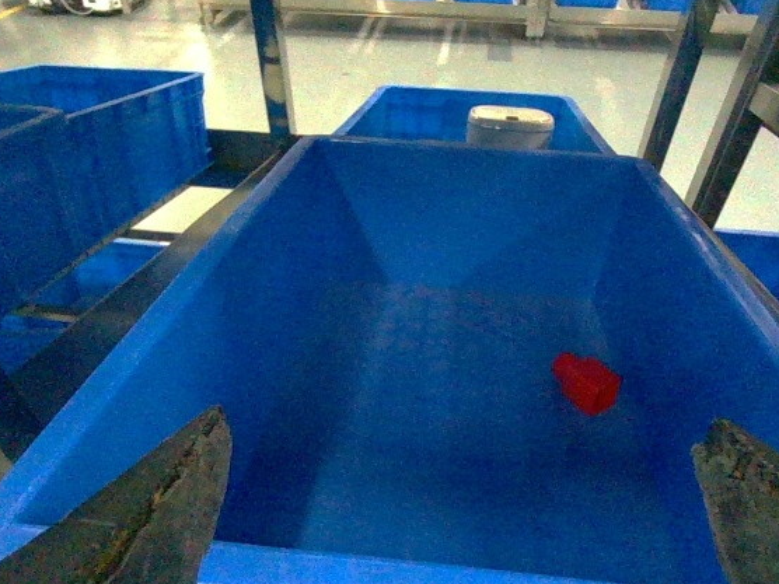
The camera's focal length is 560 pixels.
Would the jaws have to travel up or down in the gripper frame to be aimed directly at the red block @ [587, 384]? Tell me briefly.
It's down.

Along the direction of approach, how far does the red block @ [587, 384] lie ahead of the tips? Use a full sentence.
The red block @ [587, 384] lies ahead of the gripper tips, along the gripper axis, by 30.9 cm.

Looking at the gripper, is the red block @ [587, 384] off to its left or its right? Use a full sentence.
To grasp the red block @ [587, 384], the jaws have to slide right.

